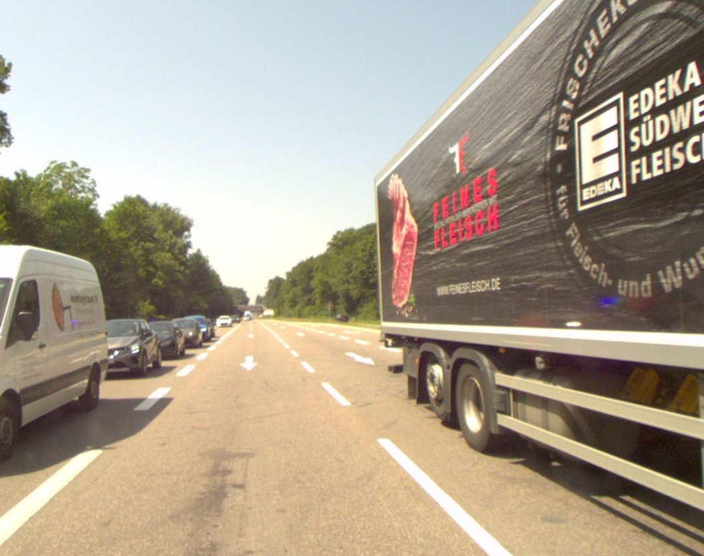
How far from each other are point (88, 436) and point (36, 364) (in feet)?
5.20

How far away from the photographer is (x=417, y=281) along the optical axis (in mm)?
8132

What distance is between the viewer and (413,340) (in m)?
8.45

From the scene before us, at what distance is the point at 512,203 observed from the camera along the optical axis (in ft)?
17.6

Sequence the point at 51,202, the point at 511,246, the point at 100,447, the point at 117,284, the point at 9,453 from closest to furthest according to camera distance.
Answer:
the point at 511,246, the point at 9,453, the point at 100,447, the point at 51,202, the point at 117,284

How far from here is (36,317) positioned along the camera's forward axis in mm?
7229

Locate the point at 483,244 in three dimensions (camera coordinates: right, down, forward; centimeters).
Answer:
(118, -29, 599)

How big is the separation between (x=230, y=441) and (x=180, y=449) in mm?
755

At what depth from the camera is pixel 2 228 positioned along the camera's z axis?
32224mm

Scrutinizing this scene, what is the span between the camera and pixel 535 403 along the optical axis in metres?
5.10

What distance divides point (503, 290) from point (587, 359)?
47.9 inches

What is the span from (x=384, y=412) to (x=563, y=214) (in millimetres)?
6053

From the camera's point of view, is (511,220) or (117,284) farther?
(117,284)

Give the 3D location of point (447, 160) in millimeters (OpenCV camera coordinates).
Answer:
(1001, -1266, 7046)

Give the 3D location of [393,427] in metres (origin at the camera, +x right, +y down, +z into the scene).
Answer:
(0.55, 2.11, 8.60)

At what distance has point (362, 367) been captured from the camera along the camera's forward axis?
17329 mm

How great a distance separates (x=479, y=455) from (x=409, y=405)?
339 cm

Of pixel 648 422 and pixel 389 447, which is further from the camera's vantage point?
pixel 389 447

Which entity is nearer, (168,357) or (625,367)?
(625,367)

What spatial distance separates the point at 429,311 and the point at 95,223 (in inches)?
2018

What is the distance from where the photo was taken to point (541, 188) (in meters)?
4.79

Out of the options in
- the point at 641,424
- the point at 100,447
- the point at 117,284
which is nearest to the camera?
the point at 641,424

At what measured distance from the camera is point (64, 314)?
8391mm
